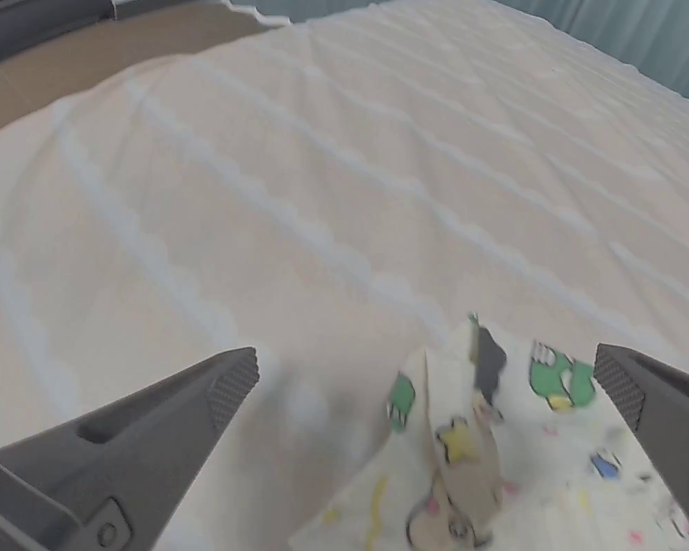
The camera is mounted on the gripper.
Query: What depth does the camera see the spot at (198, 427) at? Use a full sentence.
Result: The distance between the lens and the spot at (198, 427) is 8.4 cm.
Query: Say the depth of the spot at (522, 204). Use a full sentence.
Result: Looking through the camera, the spot at (522, 204) is about 25.4 cm away.
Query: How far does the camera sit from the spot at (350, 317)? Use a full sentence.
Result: The spot at (350, 317) is at a depth of 19.1 cm.
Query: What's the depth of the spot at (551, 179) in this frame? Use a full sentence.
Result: The camera is separated from the spot at (551, 179) by 27.7 cm.
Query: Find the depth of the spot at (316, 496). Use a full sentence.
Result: The spot at (316, 496) appears at a camera distance of 14.5 cm.
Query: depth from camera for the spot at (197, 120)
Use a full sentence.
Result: Measured from the camera, the spot at (197, 120) is 26.6 cm away.
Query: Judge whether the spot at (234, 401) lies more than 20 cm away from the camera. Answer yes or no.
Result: no
